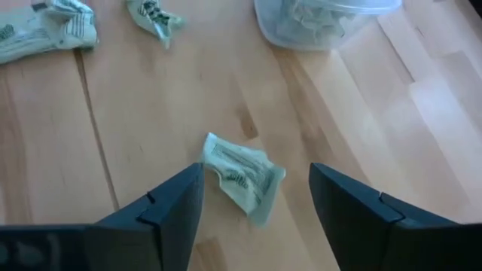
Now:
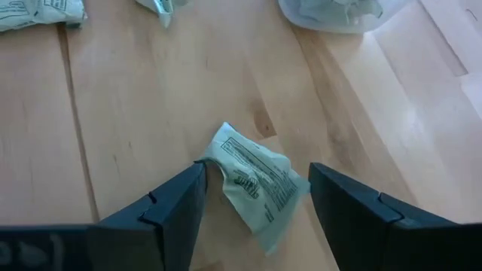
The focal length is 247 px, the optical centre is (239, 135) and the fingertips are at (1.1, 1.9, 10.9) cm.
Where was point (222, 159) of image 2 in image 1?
[214, 162]
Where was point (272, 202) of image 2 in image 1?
[258, 189]
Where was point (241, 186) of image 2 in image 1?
[234, 181]
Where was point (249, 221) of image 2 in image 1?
[243, 205]
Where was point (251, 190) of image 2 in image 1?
[241, 182]
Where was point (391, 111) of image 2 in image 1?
[352, 115]
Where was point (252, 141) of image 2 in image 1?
[237, 144]
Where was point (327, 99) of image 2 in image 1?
[299, 105]
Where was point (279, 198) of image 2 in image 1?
[262, 185]
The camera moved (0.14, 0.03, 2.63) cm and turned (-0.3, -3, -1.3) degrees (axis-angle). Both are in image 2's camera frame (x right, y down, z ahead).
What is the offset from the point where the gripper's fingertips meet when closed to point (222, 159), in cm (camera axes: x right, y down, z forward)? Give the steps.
In image 1: (214, 162)
Lens distortion: small
With the camera's turn undone = (214, 162) rotated by (0.3, 3, 1.3) degrees = (226, 160)
Parallax in x = 226 − 222 = 4 px, too small to triangulate
Estimated depth ≈ 10.1 cm
Right of the camera = (x − centre x) × depth / focal length = (222 − 239) × 10.1 / 247 = -0.7 cm
Down from the camera = (y − centre y) × depth / focal length = (159 − 135) × 10.1 / 247 = 1.0 cm
Offset = (right, down, depth) − fingertips = (-0.7, 1.0, 10.1) − (1.1, 1.9, 10.9) = (-1.8, -0.9, -0.8) cm
Between the fingers? maybe
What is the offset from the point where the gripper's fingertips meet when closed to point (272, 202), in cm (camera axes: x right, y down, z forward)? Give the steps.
In image 1: (258, 189)
Lens distortion: small
With the camera's turn undone = (258, 189) rotated by (0.3, 3, 1.3) degrees = (270, 188)
Parallax in y = 188 − 202 = -14 px
Pixels from centre = 188 − 135 = 53 px
Depth = (focal length × move down − pixels from centre × move ahead) / parallax = (247 × 0.03 − 53 × 2.63) / (-14) = (7.41 − 139.39) / (-14) = -131.98 / (-14) = 9.4 cm
Right of the camera = (x − centre x) × depth / focal length = (272 − 239) × 9.4 / 247 = 1.3 cm
Down from the camera = (y − centre y) × depth / focal length = (202 − 135) × 9.4 / 247 = 2.5 cm
Offset = (right, down, depth) − fingertips = (1.3, 2.5, 9.4) − (1.1, 1.9, 10.9) = (0.2, 0.6, -1.5) cm
Between the fingers? yes
